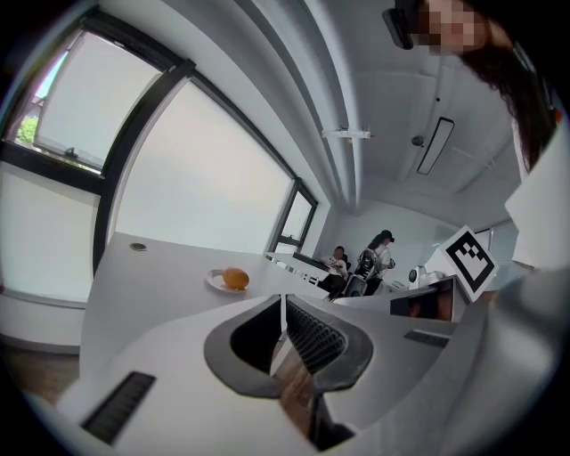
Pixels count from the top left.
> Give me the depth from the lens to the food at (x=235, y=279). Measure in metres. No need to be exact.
0.40 meters
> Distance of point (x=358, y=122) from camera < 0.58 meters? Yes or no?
No
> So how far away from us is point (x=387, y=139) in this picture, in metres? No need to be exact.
1.90 meters
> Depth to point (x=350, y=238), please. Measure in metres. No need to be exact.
3.01 meters
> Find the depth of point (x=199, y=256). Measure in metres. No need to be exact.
0.55 meters
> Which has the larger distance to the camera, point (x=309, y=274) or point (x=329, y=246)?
Point (x=329, y=246)
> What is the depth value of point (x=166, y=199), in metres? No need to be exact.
0.73 meters
